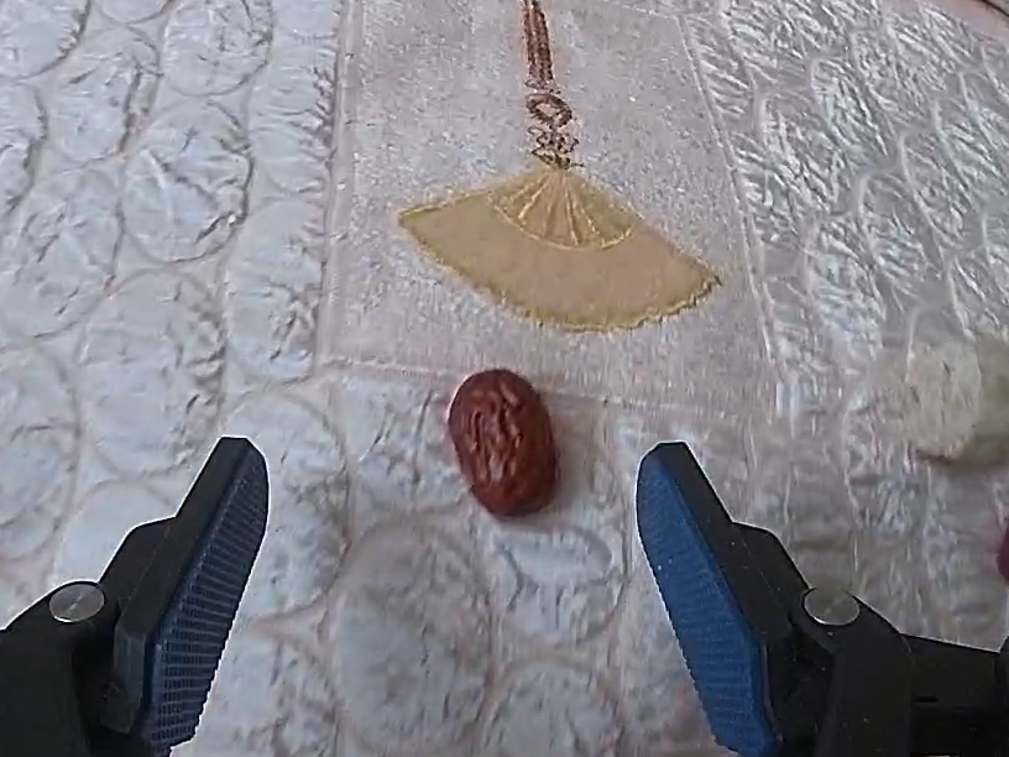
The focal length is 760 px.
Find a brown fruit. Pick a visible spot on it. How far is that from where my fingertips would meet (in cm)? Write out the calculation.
Where the fingertips would meet: pixel (447, 475), depth ≈ 13.1 cm
Brown fruit: pixel (503, 437), depth ≈ 13.8 cm
Forward = object depth - fingertip depth = 13.8 - 13.1 = 0.7 cm
Right of the fingertips ≈ 1.0 cm
Down from the fingertips ≈ -0.5 cm
Total distance = √(forward² + right² + down²) = √(0.7² + 1.0² + (-0.5)²) = 1.3 cm
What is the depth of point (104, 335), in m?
0.148
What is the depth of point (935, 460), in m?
0.164
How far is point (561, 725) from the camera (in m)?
0.126
